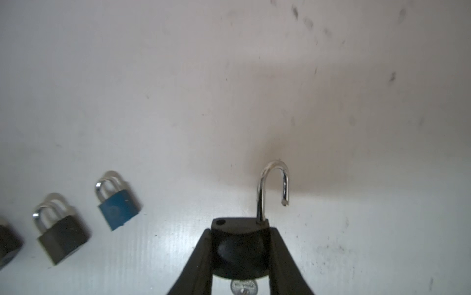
I'd like the distance from the camera to the blue padlock at (118,207). Give it in inches. No need to be exact. Answer: 6
Estimate how far from the lens the dark padlock at (61,240) is. Give it in inches. No need to be exact. Answer: 6
Could you tell me how long the blue padlock at (118,207) is in the real world (inches)? No need to be exact. Answer: 2
